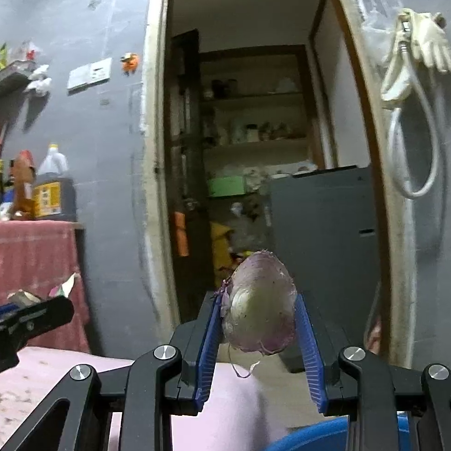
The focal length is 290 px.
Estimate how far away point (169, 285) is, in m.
0.782
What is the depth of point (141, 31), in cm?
75.1
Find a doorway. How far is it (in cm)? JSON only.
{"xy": [241, 118], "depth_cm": 205.0}
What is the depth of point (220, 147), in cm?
201.7
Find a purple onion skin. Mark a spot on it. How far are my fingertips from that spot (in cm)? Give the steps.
Where the fingertips would meet: at (257, 304), depth ≈ 12.9 cm
Purple onion skin: at (259, 296), depth ≈ 11.3 cm
Forward = object depth - fingertip depth = 11.3 - 12.9 = -1.6 cm
Right of the fingertips ≈ 0.1 cm
Down from the fingertips ≈ -0.8 cm
Total distance = √(forward² + right² + down²) = √((-1.6)² + 0.1² + (-0.8)²) = 1.8 cm
